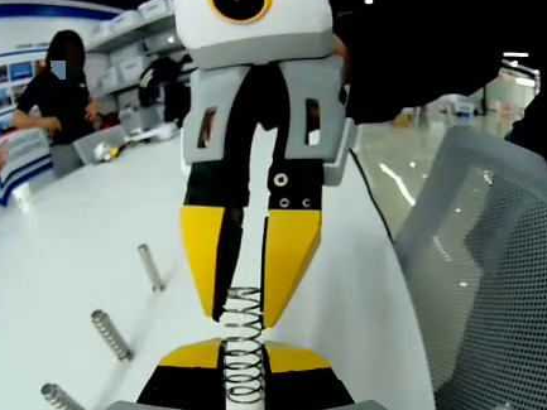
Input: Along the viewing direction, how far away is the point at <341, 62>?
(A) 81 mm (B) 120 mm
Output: (B) 120 mm
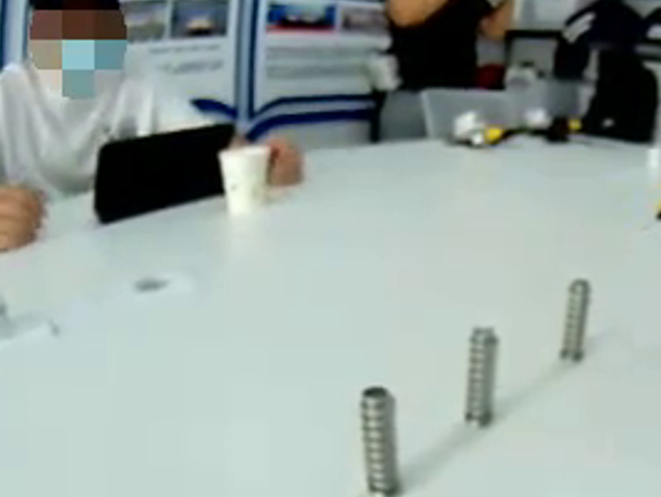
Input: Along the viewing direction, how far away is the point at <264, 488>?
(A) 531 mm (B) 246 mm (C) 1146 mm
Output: (B) 246 mm
